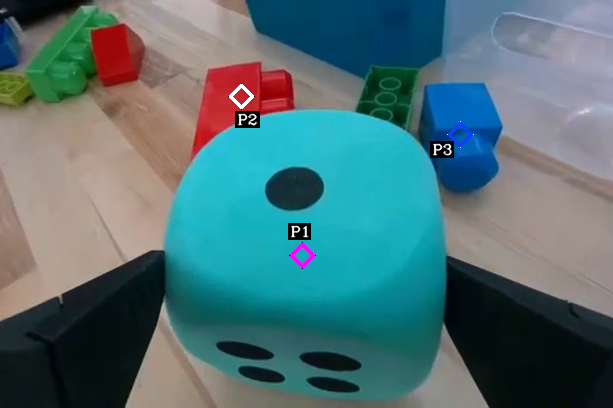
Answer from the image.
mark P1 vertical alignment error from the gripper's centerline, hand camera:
up by 1.4 centimetres
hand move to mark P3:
right by 8.7 centimetres, up by 2.4 centimetres and forward by 9.1 centimetres
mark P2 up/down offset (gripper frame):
up by 3.8 centimetres
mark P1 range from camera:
8.7 centimetres
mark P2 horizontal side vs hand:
left
